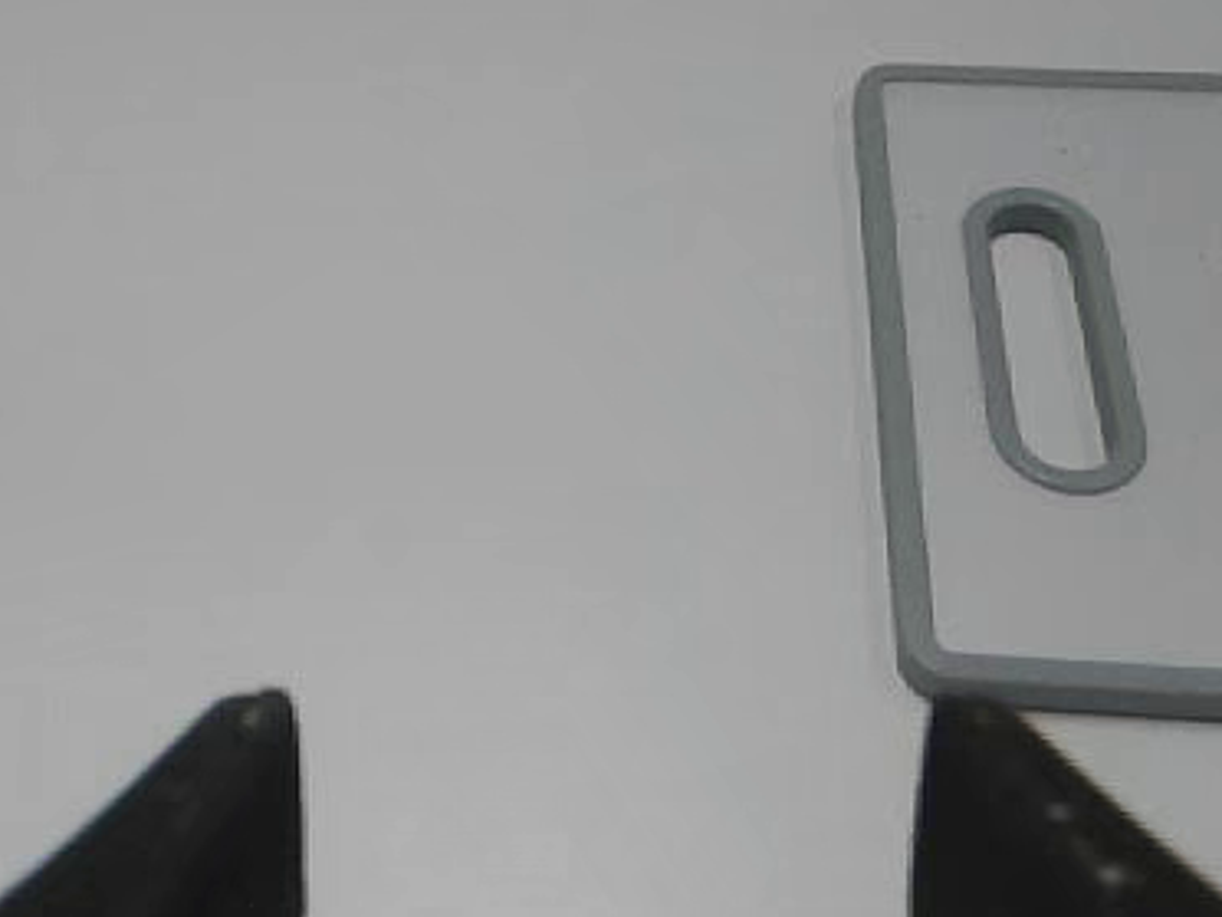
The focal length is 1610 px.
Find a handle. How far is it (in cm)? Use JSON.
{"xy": [1023, 211], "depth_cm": 47.8}
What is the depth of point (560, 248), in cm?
47.6
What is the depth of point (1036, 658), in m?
0.380
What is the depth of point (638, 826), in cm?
35.9
